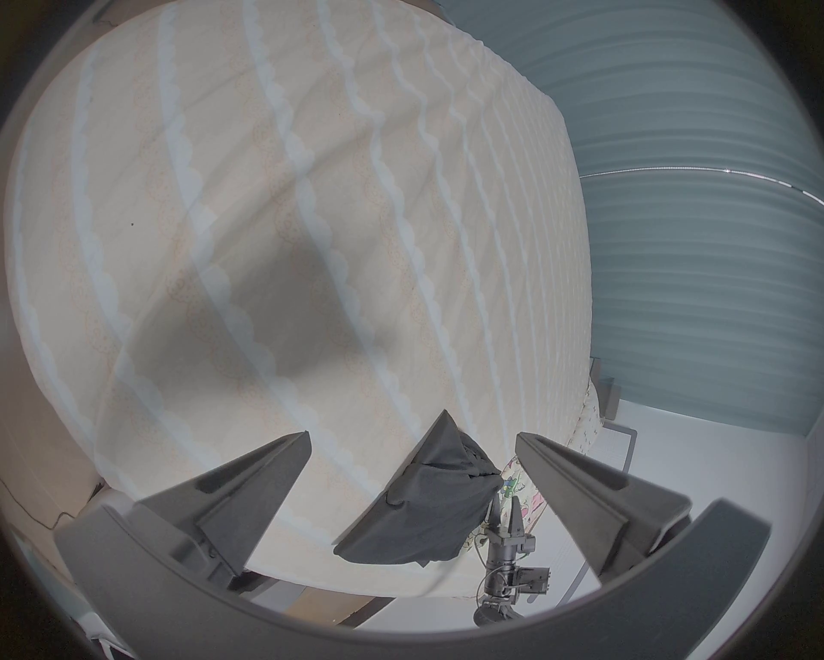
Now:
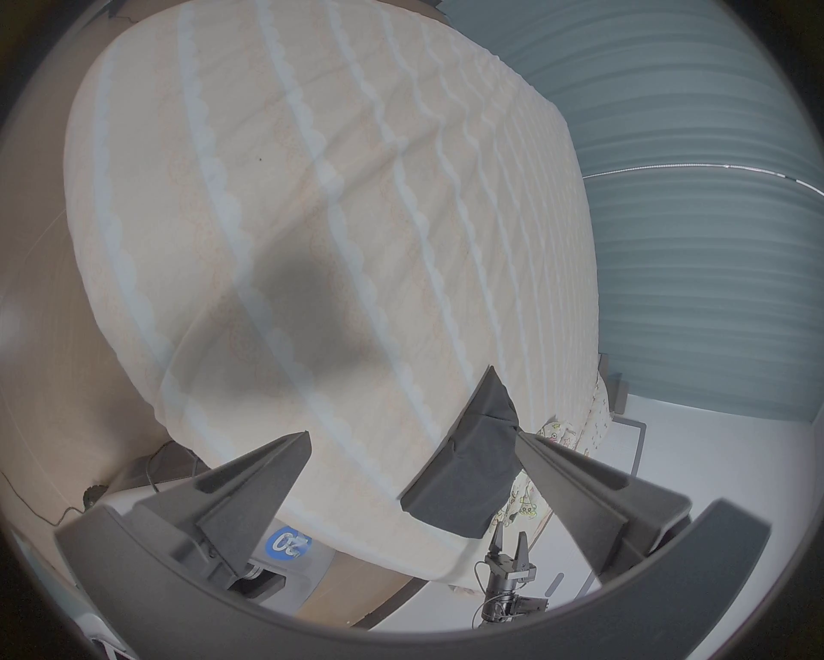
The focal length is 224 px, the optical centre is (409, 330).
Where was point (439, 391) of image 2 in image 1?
[373, 449]
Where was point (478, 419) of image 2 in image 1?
[422, 474]
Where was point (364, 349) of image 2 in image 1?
[266, 422]
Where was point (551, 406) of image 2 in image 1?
[530, 428]
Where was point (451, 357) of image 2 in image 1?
[387, 412]
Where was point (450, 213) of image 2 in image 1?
[384, 240]
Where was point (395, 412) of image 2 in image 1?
[316, 475]
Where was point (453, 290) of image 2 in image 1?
[387, 338]
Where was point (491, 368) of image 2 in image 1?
[444, 414]
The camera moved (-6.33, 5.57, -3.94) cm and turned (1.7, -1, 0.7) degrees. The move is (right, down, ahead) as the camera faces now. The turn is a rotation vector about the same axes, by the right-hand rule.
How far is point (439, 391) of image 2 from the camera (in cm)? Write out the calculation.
In image 1: (373, 449)
Lens distortion: too large to triangulate
Depth by eye ≈ 23.9 cm
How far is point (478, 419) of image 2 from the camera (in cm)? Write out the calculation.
In image 1: (422, 474)
Lens distortion: too large to triangulate
Depth by eye ≈ 25.4 cm
